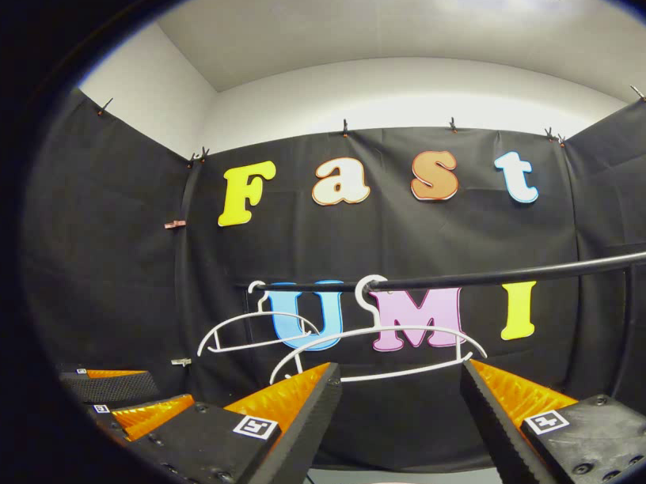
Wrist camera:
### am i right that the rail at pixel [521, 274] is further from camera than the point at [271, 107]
no

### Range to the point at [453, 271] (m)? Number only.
0.808

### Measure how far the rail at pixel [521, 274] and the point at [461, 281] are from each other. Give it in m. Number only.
0.075

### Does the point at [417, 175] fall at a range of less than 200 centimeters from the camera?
yes

